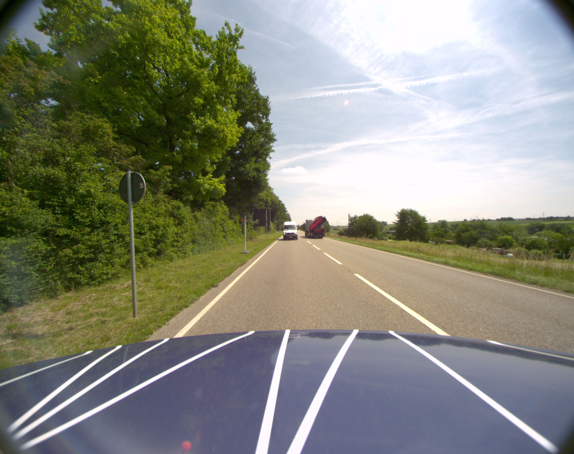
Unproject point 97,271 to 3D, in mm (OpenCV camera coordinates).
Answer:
(-5030, 1107, 5309)

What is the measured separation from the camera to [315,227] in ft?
94.9

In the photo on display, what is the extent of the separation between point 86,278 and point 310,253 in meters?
10.4

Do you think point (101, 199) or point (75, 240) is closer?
point (75, 240)

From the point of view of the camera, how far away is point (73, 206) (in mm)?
4989

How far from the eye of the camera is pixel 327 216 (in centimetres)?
2905

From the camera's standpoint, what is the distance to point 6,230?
370 cm

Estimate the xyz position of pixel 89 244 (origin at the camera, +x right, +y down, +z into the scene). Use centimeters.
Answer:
(-500, 38, 508)

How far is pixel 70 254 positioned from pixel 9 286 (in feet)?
3.54

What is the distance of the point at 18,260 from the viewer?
3784 millimetres

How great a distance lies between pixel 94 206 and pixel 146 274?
2.91m

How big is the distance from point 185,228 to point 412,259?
12084 millimetres

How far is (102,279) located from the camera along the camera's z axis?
5449 mm

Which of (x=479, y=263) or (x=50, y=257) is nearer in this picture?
(x=50, y=257)

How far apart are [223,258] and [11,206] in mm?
7410

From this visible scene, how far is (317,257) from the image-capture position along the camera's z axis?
37.1 ft

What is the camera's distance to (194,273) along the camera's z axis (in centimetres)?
758

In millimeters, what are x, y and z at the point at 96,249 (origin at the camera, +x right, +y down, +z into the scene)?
(-5072, 528, 5333)

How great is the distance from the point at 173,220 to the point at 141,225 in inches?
99.6

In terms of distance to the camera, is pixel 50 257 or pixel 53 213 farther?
pixel 53 213

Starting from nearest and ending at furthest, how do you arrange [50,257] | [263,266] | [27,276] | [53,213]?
[27,276] → [50,257] → [53,213] → [263,266]

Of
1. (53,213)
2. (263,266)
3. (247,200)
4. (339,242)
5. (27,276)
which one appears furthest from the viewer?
(247,200)

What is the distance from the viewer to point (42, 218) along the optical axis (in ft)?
13.8
